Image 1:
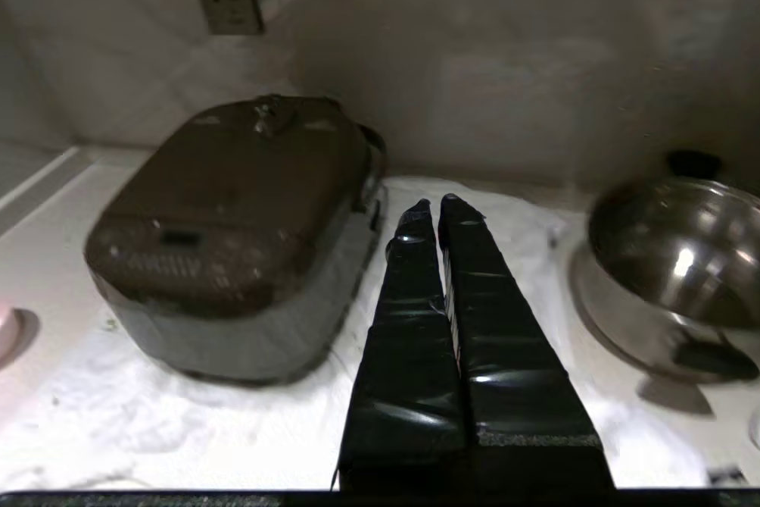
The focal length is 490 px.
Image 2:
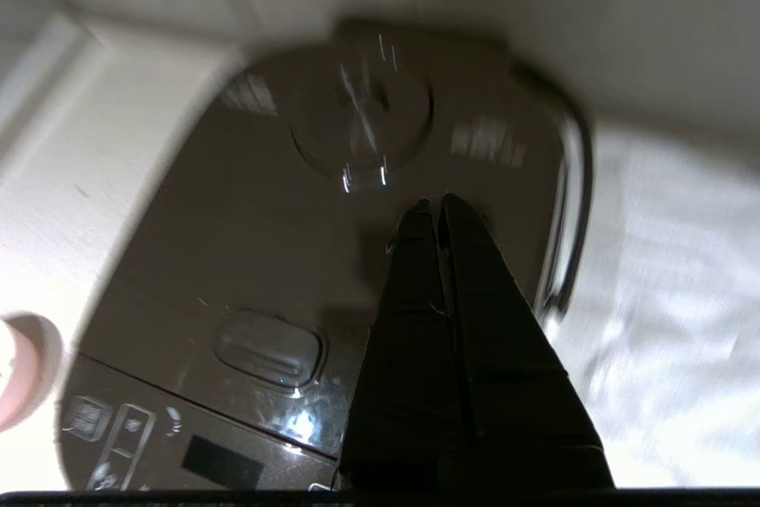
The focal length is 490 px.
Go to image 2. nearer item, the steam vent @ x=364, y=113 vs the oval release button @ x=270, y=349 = The oval release button.
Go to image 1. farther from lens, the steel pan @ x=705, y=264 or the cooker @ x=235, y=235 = The steel pan.
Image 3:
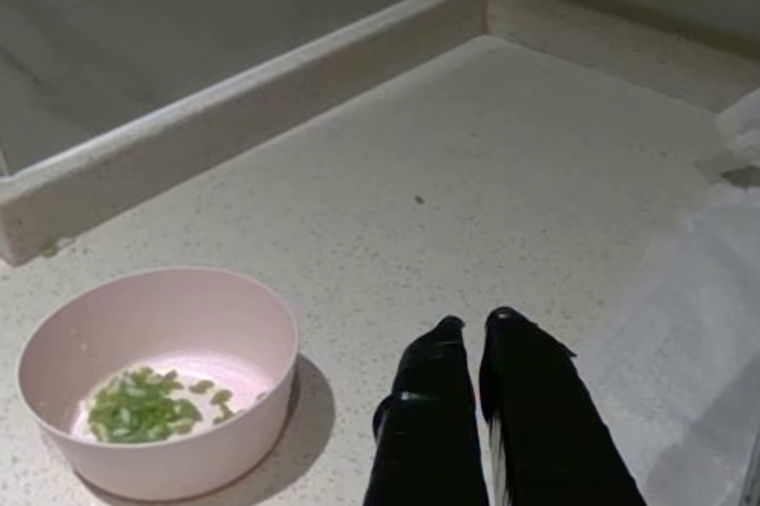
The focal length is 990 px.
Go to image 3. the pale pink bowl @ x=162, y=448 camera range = 37.8 centimeters.
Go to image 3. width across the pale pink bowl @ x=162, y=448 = 11.6 centimeters.
